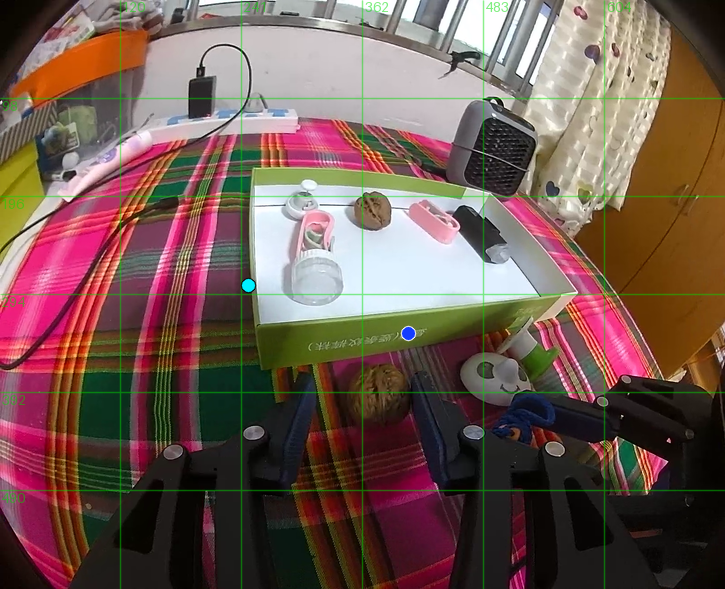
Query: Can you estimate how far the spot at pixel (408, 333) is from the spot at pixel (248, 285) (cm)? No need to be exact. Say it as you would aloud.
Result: ten centimetres
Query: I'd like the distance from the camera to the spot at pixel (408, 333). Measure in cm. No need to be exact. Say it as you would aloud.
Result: thirteen centimetres
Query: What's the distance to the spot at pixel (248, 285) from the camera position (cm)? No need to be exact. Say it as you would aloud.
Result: fifteen centimetres
